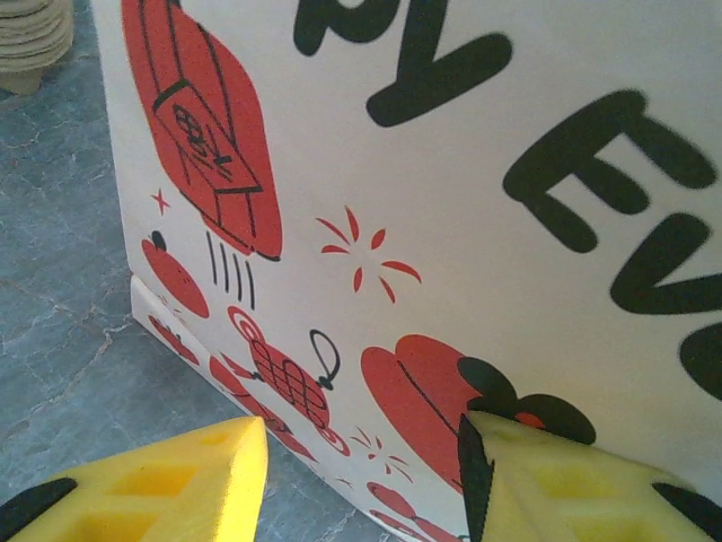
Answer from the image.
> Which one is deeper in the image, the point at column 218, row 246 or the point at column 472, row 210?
The point at column 218, row 246
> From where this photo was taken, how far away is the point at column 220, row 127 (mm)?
~91 millimetres
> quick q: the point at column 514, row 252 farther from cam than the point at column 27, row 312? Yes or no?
No
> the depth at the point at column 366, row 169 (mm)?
~73 millimetres
